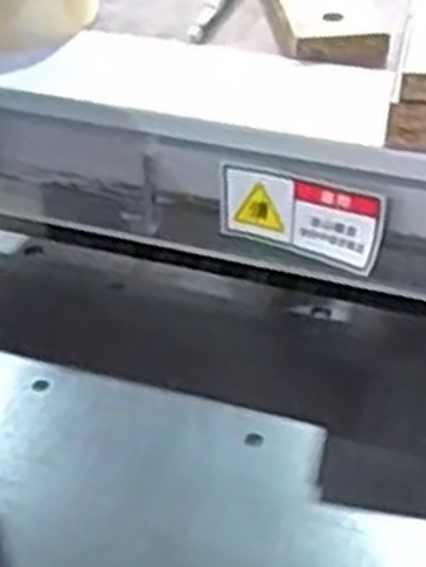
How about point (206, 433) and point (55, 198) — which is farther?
point (55, 198)

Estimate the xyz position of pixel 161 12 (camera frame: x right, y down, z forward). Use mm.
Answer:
(-39, -204, 848)

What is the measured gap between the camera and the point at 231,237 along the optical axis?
2.261ft

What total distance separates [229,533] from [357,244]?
198mm

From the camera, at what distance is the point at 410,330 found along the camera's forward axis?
0.690 metres

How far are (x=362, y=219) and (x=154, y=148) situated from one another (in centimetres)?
13.8

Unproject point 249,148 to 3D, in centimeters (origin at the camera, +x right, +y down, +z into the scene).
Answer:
(2.1, -7.9, 65.8)

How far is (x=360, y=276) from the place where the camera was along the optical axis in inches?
25.44

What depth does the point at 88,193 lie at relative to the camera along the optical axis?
28.16 inches

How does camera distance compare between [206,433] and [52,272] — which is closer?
[206,433]

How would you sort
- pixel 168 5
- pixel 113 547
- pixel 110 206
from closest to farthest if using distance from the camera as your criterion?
1. pixel 113 547
2. pixel 110 206
3. pixel 168 5

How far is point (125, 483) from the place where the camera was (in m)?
0.567

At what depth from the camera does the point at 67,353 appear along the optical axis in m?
0.721

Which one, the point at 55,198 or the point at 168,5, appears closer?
the point at 55,198

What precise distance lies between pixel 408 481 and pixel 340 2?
35.8cm

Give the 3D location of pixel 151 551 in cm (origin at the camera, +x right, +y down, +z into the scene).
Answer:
(-3.0, 13.2, 52.6)

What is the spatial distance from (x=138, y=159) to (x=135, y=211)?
0.036m

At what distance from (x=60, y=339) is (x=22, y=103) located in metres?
0.153

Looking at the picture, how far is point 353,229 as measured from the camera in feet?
2.110

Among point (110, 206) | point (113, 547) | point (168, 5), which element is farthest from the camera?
point (168, 5)

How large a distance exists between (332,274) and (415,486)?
0.151 meters

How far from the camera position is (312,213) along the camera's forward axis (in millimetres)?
654

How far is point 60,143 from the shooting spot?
703mm
